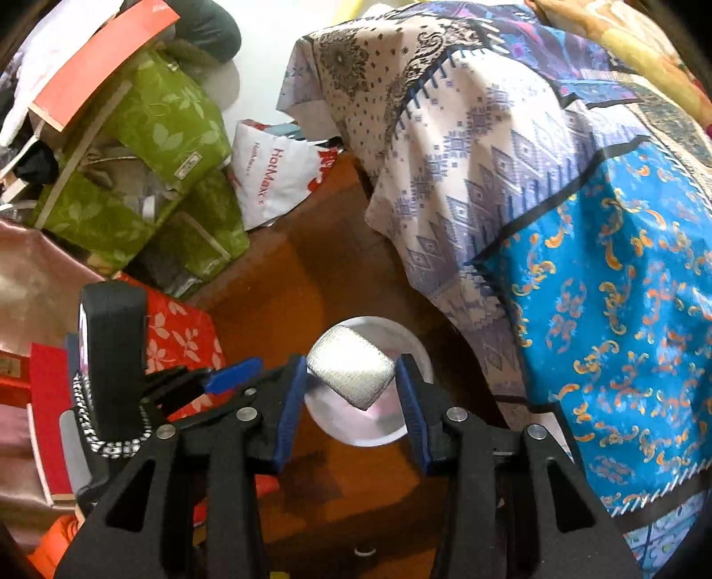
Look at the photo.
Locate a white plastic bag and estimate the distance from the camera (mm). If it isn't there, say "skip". (x=276, y=174), 681 mm
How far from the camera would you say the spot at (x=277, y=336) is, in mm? approximately 650 mm
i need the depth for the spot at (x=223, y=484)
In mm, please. approximately 46 mm
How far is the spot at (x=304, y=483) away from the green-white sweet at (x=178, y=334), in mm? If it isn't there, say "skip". skip
